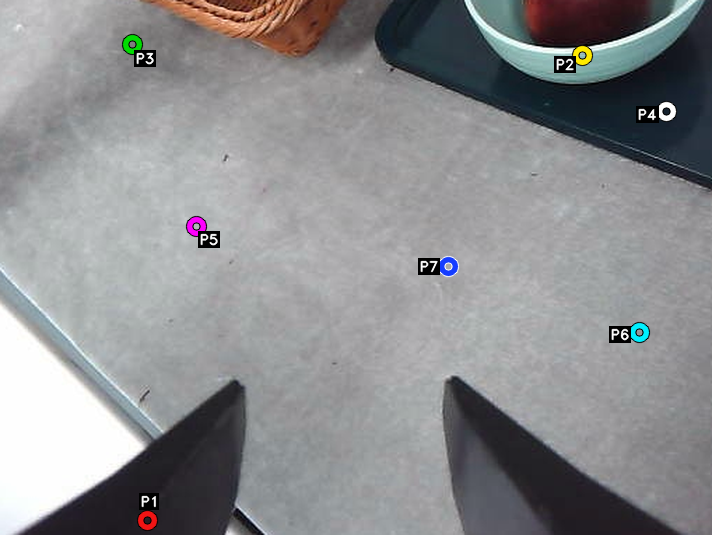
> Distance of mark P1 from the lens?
7.7 cm.
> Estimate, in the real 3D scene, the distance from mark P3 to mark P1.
48.9 cm.
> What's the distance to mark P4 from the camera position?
31.7 cm.
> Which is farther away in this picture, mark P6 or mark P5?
Mark P5.
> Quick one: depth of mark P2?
28.3 cm.
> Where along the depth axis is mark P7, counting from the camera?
32.9 cm.
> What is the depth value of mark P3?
49.3 cm.
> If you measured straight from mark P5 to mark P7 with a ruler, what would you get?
16.7 cm.
